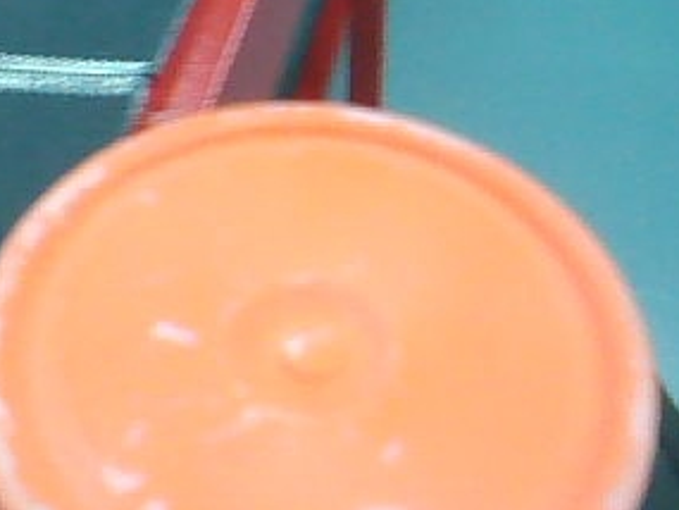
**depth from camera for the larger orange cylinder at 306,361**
It's roughly 88 mm from the lens.

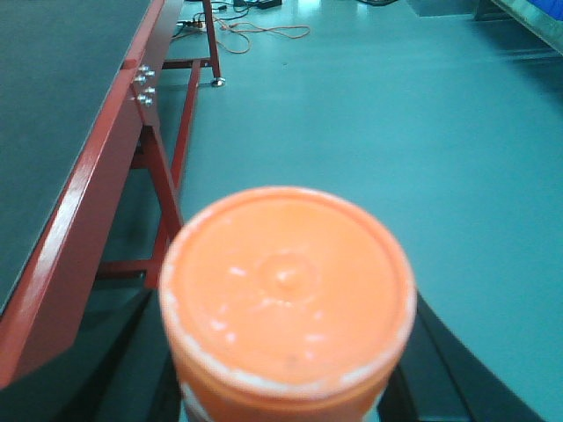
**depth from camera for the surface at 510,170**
It's roughly 1751 mm from the lens.

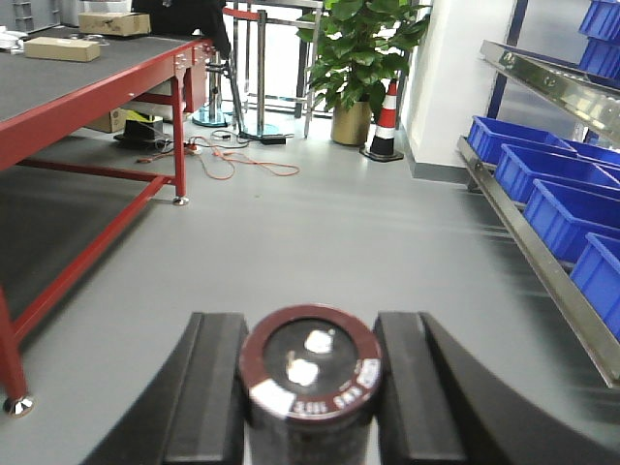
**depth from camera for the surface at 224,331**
It's roughly 107 mm from the lens.

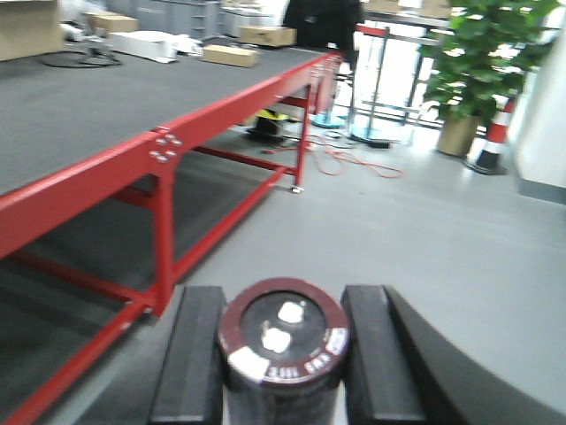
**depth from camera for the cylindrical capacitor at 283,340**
It's roughly 98 mm from the lens.

